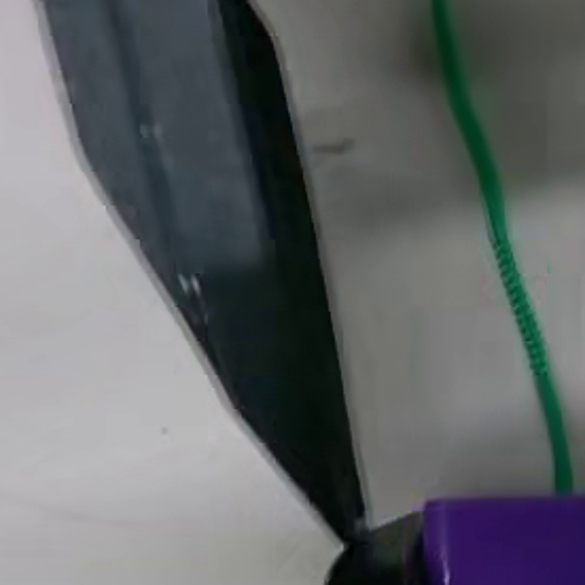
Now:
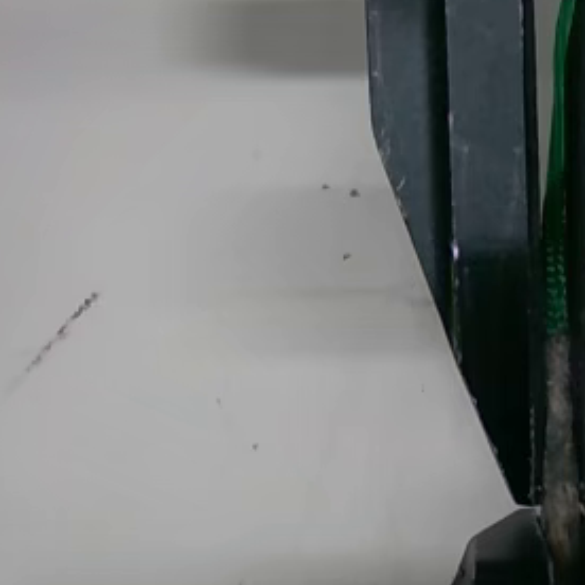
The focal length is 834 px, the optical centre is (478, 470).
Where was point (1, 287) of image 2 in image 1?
out of view
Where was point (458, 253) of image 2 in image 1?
moved
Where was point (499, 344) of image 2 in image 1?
moved
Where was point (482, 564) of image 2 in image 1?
on the gripper
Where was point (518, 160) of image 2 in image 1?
moved
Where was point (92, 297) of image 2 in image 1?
out of view
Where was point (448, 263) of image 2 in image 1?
moved
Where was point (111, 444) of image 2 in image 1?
out of view
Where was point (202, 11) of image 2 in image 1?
out of view
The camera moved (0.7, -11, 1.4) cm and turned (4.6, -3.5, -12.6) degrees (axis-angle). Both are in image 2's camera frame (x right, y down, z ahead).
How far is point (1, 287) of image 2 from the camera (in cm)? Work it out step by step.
Same point in image 1: out of view, so can't triangulate
Depth ~ 12.8 cm
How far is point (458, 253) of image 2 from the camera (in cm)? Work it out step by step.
Same point in image 1: it moved, so can't triangulate
Depth ~ 7.9 cm
